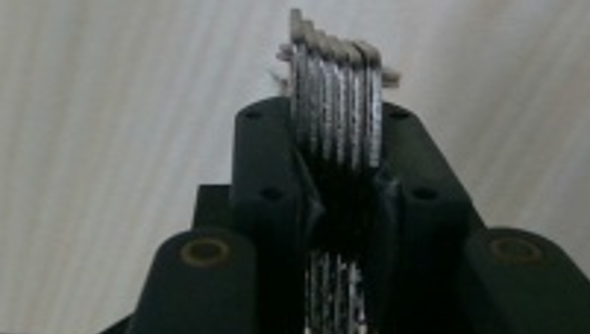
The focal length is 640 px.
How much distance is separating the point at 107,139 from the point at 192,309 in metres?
0.143

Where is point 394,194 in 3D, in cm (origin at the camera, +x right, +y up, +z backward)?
(1.3, -0.3, -8.2)

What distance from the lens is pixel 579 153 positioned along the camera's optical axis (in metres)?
0.157

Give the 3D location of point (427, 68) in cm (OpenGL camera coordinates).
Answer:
(3.4, 2.5, -16.3)

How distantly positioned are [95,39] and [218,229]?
0.433ft

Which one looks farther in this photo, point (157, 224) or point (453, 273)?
point (157, 224)

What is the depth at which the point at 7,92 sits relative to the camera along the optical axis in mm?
204

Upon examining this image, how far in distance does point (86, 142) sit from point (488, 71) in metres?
0.122

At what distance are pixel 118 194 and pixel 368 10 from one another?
97 millimetres

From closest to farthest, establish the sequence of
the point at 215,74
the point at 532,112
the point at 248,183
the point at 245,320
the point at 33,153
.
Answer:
the point at 245,320 → the point at 248,183 → the point at 532,112 → the point at 215,74 → the point at 33,153

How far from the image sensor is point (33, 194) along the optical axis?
0.211 meters

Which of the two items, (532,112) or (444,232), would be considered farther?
(532,112)

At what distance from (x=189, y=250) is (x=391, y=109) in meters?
0.054

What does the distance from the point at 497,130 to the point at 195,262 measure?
0.364ft

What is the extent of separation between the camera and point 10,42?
19.9cm

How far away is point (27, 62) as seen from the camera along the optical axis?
7.82 inches

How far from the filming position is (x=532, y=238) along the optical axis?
0.249ft

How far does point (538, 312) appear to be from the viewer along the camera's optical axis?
0.063m

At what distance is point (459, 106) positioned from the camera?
0.534ft

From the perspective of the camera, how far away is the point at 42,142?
0.204 metres

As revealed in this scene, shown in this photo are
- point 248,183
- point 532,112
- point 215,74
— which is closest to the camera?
point 248,183

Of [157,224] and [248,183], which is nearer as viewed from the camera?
[248,183]

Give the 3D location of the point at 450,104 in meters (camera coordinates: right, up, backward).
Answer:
(0.040, 0.016, -0.163)
